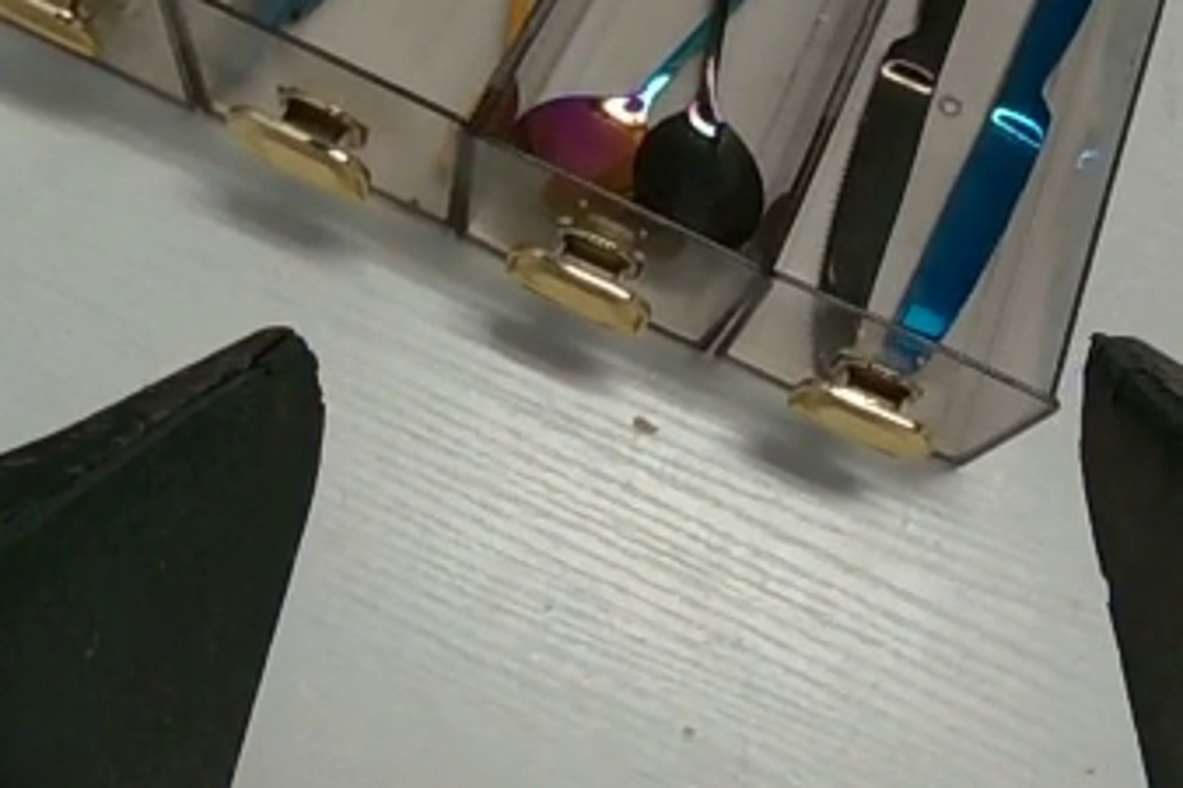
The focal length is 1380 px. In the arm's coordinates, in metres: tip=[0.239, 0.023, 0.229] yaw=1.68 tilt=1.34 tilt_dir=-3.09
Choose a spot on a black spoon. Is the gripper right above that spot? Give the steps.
Black spoon: pixel (694, 176)
Spot straight below the gripper: (494, 651)
Gap right in the image ~ 0.043 m
Gap up in the image ~ 0.128 m
Image right, in the arm's axes = (cos(yaw), sin(yaw)) = (cos(1.68), sin(1.68)) = (-0.109, 0.994)
Image up, in the arm's axes = (-sin(yaw), cos(yaw)) = (-0.994, -0.109)
Move = gap right * image right + gap up * image up = 0.043 * (-0.109, 0.994) + 0.128 * (-0.994, -0.109) = (-0.132, 0.029) m
New position = tip + move = (0.239, 0.023) + (-0.132, 0.029) = (0.107, 0.052) m
Distance to move = sqrt((-0.132)**2 + 0.029**2) = 0.135 m
Lined up (within 0.02 m)? 0.135 >= 0.02, so no
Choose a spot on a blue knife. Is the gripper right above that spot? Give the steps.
Blue knife: pixel (992, 180)
Spot straight below the gripper: (494, 651)
Gap right in the image ~ 0.140 m
Gap up in the image ~ 0.146 m
Image right, in the arm's axes = (cos(yaw), sin(yaw)) = (cos(1.68), sin(1.68)) = (-0.109, 0.994)
Image up, in the arm's axes = (-sin(yaw), cos(yaw)) = (-0.994, -0.109)
Move = gap right * image right + gap up * image up = 0.140 * (-0.109, 0.994) + 0.146 * (-0.994, -0.109) = (-0.160, 0.123) m
New position = tip + move = (0.239, 0.023) + (-0.160, 0.123) = (0.079, 0.146) m
Distance to move = sqrt((-0.160)**2 + 0.123**2) = 0.202 m
Lined up (within 0.02 m)? 0.202 >= 0.02, so no
